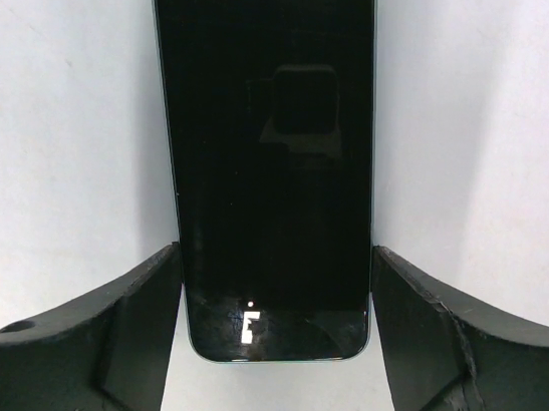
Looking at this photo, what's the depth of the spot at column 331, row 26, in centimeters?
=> 12.5 centimeters
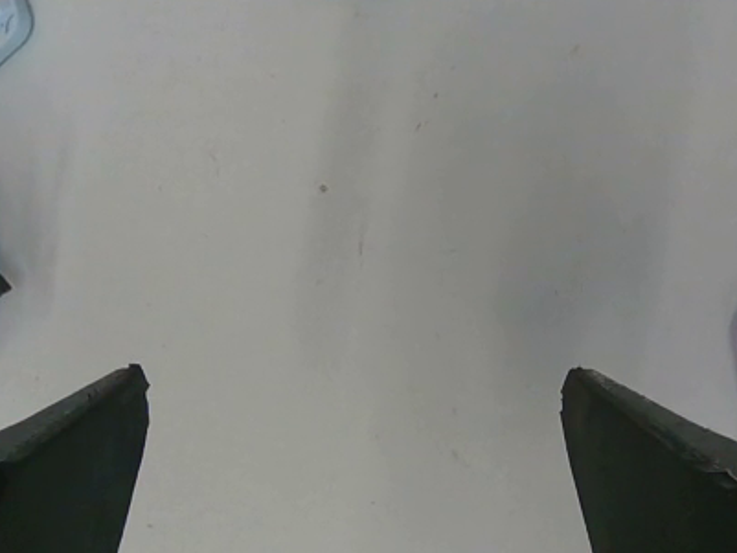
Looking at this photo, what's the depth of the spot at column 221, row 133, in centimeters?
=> 38.8 centimeters
